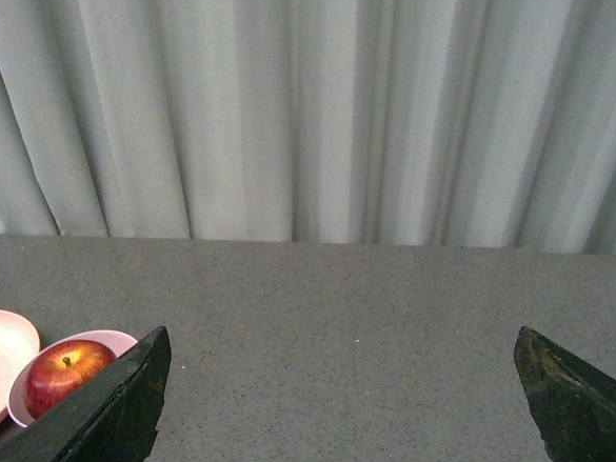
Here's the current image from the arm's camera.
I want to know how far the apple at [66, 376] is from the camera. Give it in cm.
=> 35.7 cm
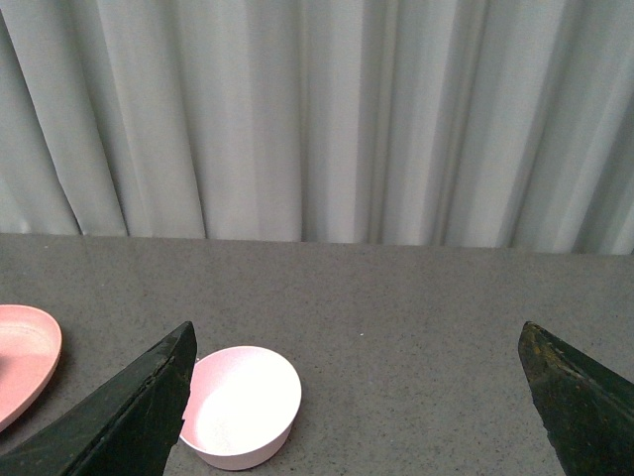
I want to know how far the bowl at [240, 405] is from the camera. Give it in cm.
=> 41.6 cm
